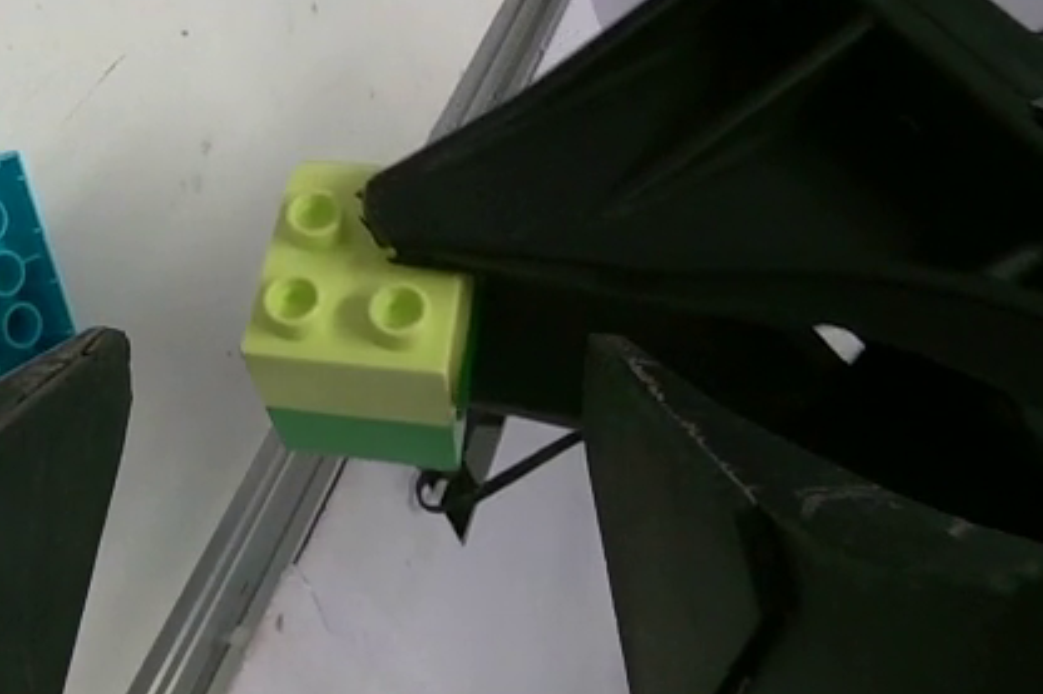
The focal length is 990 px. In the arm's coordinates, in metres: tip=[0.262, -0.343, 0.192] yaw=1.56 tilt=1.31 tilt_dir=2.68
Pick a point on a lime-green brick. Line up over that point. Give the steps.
Lime-green brick: at (359, 336)
Where the gripper would land: (352, 350)
Error right in the picture ≈ -0.003 m
Error up in the picture ≈ 0.002 m
Picture right, in the arm's axes = (cos(yaw), sin(yaw)) = (cos(1.56), sin(1.56)) = (0.011, 1.000)
Picture up, in the arm's axes = (-sin(yaw), cos(yaw)) = (-1.000, 0.011)
Move = error right * picture right + error up * picture up = -0.003 * (0.011, 1.000) + 0.002 * (-1.000, 0.011) = (-0.002, -0.003) m
Target = tip + move = (0.262, -0.343) + (-0.002, -0.003) = (0.260, -0.346) m
Length of the move = sqrt((-0.002)^2 + (-0.003)^2) = 0.004 m
Already lined up (within 0.02 m)? 0.004 < 0.02, so yes
